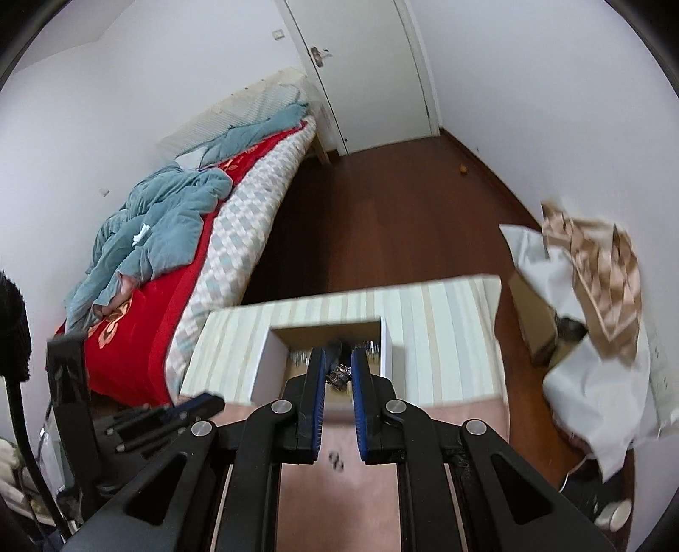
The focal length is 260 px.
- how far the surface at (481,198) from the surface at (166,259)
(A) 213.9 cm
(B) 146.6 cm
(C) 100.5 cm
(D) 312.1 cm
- B
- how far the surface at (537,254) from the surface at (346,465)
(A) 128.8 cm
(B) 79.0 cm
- B
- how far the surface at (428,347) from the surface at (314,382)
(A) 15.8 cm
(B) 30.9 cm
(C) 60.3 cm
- B
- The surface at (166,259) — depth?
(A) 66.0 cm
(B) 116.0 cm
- A
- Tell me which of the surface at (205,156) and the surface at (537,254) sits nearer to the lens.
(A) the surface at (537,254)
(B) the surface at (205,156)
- A
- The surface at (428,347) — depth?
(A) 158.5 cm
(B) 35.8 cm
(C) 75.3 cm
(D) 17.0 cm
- B
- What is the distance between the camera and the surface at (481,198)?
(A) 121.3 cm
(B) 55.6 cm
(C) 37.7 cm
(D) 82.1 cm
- A
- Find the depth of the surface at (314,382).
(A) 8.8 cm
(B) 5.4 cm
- A
